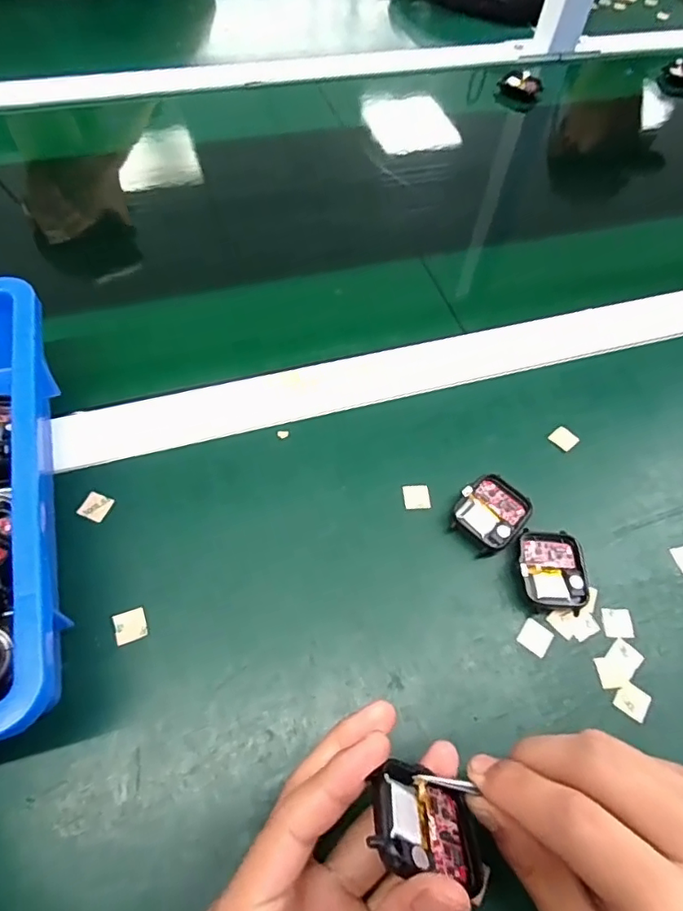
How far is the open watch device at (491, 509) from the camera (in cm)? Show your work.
Endpoints: (462, 489), (520, 533)
Actual size ~ 4.4 cm
Size in pixels = sqrt((520 - 462)**2 + (533 - 489)**2) = 73 px
Focal length ~ 530 px
Depth = focal length * actual size / size in pixels = 530 * 4.4 / 73 = 31.9 cm
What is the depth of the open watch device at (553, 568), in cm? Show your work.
Endpoints: (551, 532), (551, 611)
Actual size ~ 4.5 cm
Size in pixels = 611 - 532 = 79 px
Depth = focal length * actual size / size in pixels = 530 * 4.5 / 79 = 30.2 cm
